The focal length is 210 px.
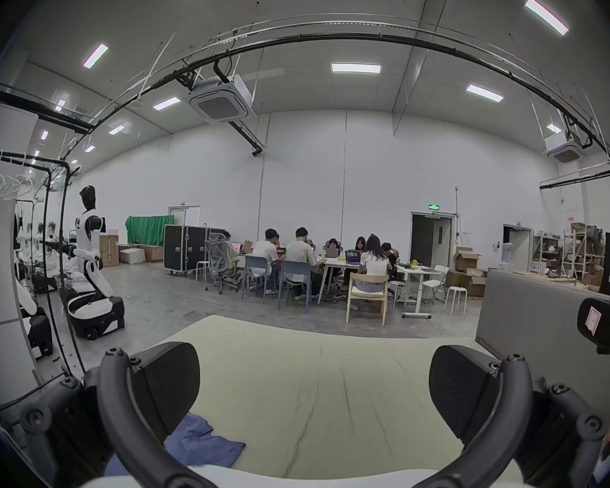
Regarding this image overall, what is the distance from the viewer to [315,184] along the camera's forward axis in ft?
20.12

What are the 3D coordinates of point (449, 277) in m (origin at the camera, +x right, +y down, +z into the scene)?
(4.268, 0.994, 5.145)

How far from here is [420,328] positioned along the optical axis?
96.42 inches

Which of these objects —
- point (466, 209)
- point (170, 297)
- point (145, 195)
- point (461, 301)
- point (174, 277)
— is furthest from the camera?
point (145, 195)

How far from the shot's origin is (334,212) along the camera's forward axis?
6040 mm

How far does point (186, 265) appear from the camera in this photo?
4.80 metres

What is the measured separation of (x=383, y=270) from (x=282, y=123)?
602.5 centimetres

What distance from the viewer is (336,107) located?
5842 millimetres

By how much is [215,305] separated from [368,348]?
268.7 cm

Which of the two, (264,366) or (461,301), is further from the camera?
(461,301)

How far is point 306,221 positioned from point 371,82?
4.52 metres

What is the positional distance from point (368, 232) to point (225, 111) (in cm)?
477.2

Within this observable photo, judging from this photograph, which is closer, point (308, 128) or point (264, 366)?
point (264, 366)

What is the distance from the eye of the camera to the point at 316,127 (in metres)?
6.11

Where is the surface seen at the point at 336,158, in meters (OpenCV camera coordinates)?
(0.951, -2.646, 6.008)

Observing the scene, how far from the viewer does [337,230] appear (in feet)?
19.79

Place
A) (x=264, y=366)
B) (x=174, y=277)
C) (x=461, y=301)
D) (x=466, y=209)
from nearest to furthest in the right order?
(x=264, y=366) → (x=461, y=301) → (x=174, y=277) → (x=466, y=209)

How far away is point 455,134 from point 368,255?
6222 mm

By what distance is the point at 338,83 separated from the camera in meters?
4.63

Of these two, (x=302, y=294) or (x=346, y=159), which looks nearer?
(x=302, y=294)

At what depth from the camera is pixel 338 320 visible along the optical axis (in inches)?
113.38

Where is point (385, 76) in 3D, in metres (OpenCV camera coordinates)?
(2.056, -4.430, 4.026)

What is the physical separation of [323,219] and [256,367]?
17.838 feet
